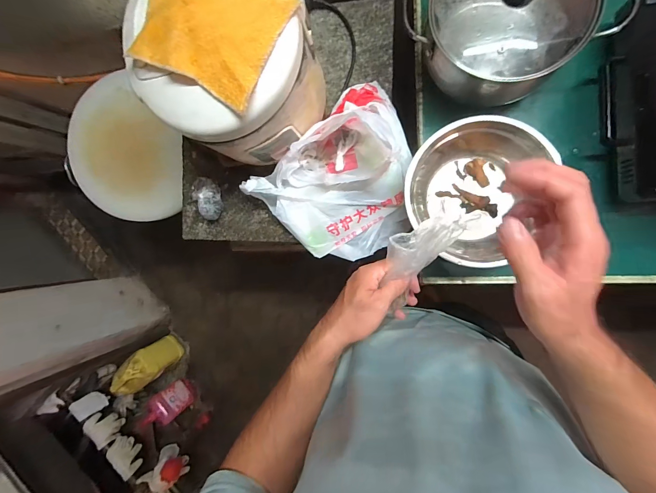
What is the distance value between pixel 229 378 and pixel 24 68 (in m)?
1.399

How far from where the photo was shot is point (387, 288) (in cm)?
36.2

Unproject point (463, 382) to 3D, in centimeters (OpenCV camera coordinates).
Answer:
(13.7, 13.7, 30.9)

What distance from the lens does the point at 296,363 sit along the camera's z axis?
36.0 cm

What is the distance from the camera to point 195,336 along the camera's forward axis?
155.0 centimetres

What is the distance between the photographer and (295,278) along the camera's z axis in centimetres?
149.3

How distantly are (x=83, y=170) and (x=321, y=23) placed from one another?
68.8 centimetres

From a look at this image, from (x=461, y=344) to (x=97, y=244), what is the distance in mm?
1773

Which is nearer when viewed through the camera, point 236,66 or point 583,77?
point 236,66

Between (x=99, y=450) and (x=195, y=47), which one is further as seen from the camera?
(x=99, y=450)

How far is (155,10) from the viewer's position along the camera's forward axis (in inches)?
15.19

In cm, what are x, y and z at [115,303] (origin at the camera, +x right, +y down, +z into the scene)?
(-93.1, 24.9, 134.1)

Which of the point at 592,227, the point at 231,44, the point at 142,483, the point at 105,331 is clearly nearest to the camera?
the point at 592,227

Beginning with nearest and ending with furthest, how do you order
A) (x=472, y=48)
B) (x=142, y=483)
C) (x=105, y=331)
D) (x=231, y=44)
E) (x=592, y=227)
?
(x=592, y=227) → (x=231, y=44) → (x=472, y=48) → (x=142, y=483) → (x=105, y=331)

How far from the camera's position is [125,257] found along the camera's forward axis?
1.570 m

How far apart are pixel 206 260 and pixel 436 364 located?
1.344 m

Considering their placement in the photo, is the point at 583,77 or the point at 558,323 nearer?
the point at 558,323

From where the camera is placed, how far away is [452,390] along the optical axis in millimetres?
299

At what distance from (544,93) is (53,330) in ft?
5.053

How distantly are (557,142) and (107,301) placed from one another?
162.7 cm

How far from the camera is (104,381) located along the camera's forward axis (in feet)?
4.656

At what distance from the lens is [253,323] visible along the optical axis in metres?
1.512

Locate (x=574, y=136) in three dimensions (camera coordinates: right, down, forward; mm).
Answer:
(450, -200, 560)
